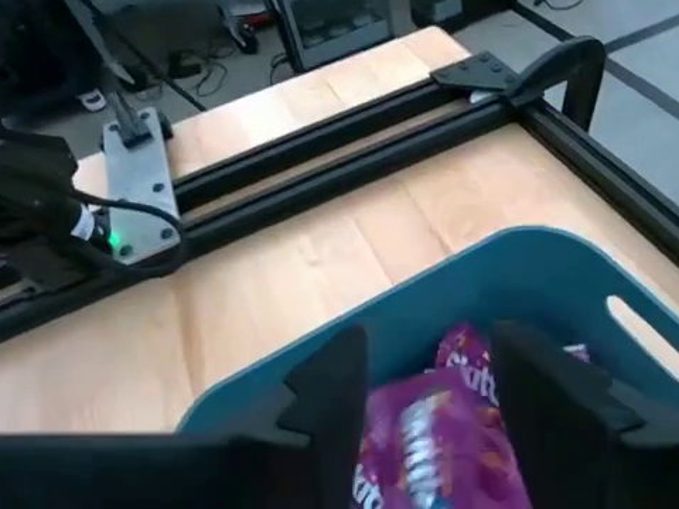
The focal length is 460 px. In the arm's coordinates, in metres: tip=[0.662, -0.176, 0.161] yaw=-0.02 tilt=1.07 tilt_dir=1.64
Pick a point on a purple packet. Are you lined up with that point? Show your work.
Purple packet: at (447, 467)
Going straight down, the gripper lands at: (458, 469)
Error right in the image ≈ -0.004 m
Error up in the image ≈ 0.002 m
Image right, in the arm's axes = (cos(yaw), sin(yaw)) = (cos(-0.02), sin(-0.02)) = (1.000, -0.020)
Image up, in the arm's axes = (-sin(yaw), cos(yaw)) = (0.020, 1.000)
Move = error right × image right + error up × image up = -0.004 × (1.000, -0.020) + 0.002 × (0.020, 1.000) = (-0.004, 0.002) m
New position = tip + move = (0.662, -0.176) + (-0.004, 0.002) = (0.658, -0.174) m
Distance to move = √((-0.004)² + 0.002²) = 0.004 m
Lined up (within 0.02 m)? 0.004 < 0.02, so yes
